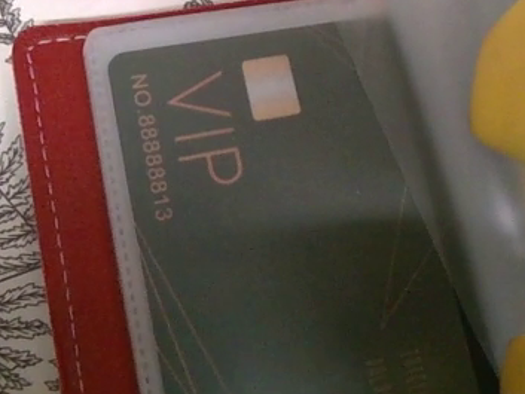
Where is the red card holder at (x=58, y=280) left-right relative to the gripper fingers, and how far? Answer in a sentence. The arm's lateral step to align the jaws with the red card holder at (x=58, y=280) is 0.033 meters left.
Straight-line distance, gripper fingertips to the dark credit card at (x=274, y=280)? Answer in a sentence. Measured from the fingertips, the dark credit card at (x=274, y=280) is 0.013 meters away.
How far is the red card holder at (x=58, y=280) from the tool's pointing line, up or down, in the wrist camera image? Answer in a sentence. From the hand camera's perspective, the red card holder at (x=58, y=280) is offset from the gripper centerline by 0.011 meters up.
